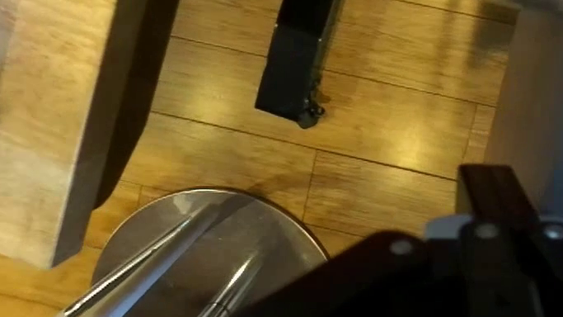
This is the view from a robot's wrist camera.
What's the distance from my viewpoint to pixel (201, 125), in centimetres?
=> 112.0 cm
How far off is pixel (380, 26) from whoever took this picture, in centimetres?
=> 100.6 cm
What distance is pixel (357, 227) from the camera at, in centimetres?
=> 109.7 cm
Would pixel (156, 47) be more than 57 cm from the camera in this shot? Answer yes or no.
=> No
